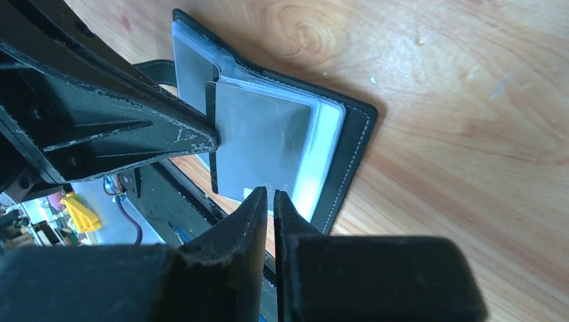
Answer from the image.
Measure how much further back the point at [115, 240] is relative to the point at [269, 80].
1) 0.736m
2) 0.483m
2) 0.483m
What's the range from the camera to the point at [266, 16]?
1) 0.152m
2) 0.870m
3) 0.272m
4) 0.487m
1) 0.152m
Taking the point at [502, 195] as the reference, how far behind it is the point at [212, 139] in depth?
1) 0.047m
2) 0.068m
1) 0.047m
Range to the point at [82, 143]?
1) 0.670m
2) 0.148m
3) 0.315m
2) 0.148m
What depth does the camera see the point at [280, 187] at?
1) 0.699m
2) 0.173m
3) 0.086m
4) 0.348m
2) 0.173m
